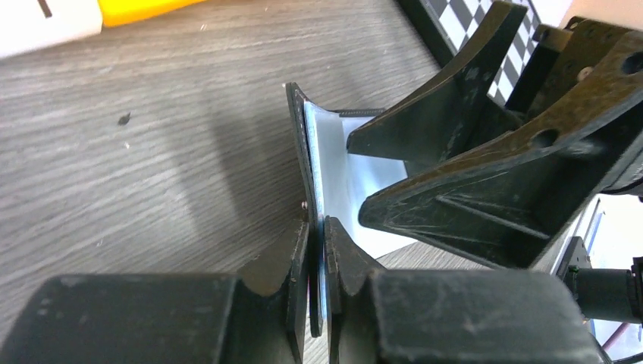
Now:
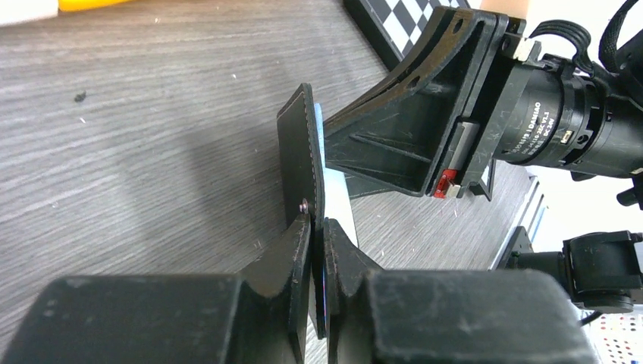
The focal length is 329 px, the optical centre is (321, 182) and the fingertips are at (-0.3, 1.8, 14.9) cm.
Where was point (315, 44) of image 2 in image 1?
[367, 44]
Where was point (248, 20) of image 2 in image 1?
[297, 21]
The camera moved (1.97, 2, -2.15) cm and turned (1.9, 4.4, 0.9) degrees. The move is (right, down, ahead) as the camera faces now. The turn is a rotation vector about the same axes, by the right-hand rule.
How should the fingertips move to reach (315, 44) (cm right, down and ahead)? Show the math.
Match in image 1: (367, 44)
Lens distortion: small
Without the rotation = (367, 44) rotated by (-1.9, -4.4, -0.9) degrees = (339, 57)
Disparity in x = 339 - 315 = 24 px
Pixels from centre = 339 - 321 = 18 px
Depth = (focal length · move right - pixels from centre · move ahead) / disparity = (329 · 1.97 - 18 · (-2.15)) / 24 = (648.13 - (-38.7)) / 24 = 686.83 / 24 = 28.6 cm
Right of the camera = (x - centre x) · depth / focal length = (315 - 321) · 28.6 / 329 = -0.5 cm
Down from the camera = (y - centre y) · depth / focal length = (44 - 182) · 28.6 / 329 = -12.0 cm
From the fingertips = (right, down, depth) - fingertips = (-0.5, -12.0, 28.6) - (-0.3, 1.8, 14.9) = (-0.2, -13.8, 13.7) cm
Between the fingers? no
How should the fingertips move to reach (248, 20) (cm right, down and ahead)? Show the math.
Match in image 1: (297, 21)
Lens distortion: small
Without the rotation = (297, 21) rotated by (-1.9, -4.4, -0.9) degrees = (270, 34)
Disparity in x = 270 - 248 = 22 px
Pixels from centre = 270 - 321 = -51 px
Depth = (focal length · move right - pixels from centre · move ahead) / disparity = (329 · 1.97 - (-51) · (-2.15)) / 22 = (648.13 - 109.65) / 22 = 538.48 / 22 = 24.5 cm
Right of the camera ≈ -5.5 cm
Down from the camera ≈ -12.2 cm
From the fingertips = (right, down, depth) - fingertips = (-5.5, -12.2, 24.5) - (-0.3, 1.8, 14.9) = (-5.2, -14.0, 9.6) cm
Between the fingers? no
